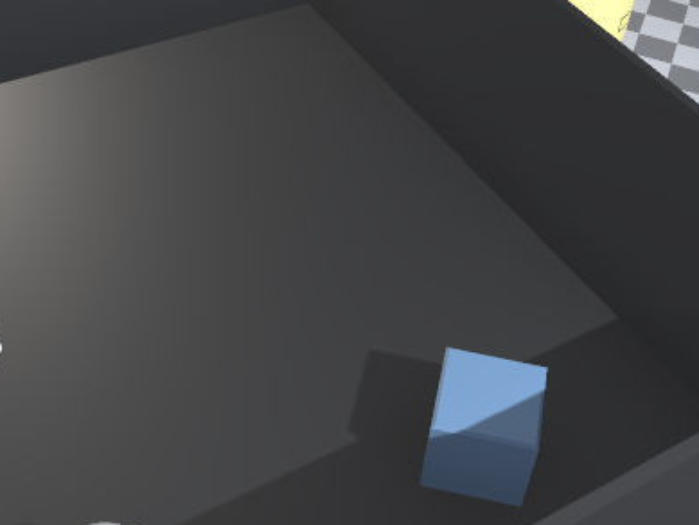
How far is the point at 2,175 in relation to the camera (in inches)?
20.78

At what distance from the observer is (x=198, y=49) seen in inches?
24.03

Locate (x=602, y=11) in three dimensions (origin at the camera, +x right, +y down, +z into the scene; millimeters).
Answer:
(120, -119, 516)

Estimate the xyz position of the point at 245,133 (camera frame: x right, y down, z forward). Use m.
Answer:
(-0.053, -0.066, 0.562)

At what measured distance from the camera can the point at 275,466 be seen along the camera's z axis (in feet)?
1.39

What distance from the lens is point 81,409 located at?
0.44 metres

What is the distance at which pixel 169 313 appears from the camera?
0.47 meters

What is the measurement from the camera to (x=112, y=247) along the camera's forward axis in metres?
0.50

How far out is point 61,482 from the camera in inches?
16.26

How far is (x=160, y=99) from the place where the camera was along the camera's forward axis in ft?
1.89

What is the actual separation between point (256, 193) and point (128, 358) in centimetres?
11.4

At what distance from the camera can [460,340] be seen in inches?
18.67

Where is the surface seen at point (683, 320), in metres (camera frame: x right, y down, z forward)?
(0.138, 0.024, 0.452)
